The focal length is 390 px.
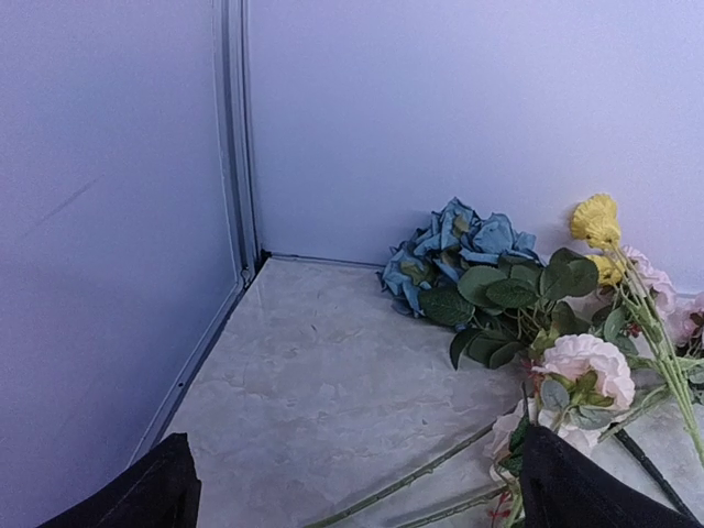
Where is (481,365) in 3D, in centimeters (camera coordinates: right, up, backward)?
(11.6, -9.1, -33.2)

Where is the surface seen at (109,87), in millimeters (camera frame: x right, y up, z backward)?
(-181, 132, -229)

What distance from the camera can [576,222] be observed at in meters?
0.398

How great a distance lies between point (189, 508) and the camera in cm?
8.8

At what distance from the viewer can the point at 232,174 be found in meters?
0.442

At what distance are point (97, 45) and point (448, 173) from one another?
0.367m

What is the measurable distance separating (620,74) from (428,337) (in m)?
0.367

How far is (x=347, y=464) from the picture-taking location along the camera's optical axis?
249 millimetres

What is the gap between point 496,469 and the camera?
8.23 inches

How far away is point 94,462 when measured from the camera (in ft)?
0.763

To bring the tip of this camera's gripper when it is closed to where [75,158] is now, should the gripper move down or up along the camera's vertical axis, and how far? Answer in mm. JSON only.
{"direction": "up", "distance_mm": 122}

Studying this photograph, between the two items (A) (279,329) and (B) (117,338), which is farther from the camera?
(A) (279,329)

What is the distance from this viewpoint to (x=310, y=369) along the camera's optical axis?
0.329 m

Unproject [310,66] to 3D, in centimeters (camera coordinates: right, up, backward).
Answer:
(-4.6, 21.6, -38.4)

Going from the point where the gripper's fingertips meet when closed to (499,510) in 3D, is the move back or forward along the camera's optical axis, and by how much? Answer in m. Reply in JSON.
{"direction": "forward", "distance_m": 0.108}

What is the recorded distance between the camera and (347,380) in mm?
319

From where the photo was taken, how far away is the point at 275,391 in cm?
30.7

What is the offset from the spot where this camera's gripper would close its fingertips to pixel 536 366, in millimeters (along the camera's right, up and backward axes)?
(128, -21, -154)

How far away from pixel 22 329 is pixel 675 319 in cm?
62.5

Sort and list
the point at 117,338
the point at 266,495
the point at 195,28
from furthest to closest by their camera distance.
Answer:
the point at 195,28
the point at 117,338
the point at 266,495

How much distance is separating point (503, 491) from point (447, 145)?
342mm

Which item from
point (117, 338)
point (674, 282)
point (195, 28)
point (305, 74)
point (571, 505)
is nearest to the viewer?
point (571, 505)

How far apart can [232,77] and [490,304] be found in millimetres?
356

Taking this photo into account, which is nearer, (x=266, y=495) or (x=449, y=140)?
(x=266, y=495)

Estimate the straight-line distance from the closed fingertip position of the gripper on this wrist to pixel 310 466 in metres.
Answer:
0.180

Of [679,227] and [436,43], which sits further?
[679,227]

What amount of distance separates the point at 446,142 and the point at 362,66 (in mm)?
123
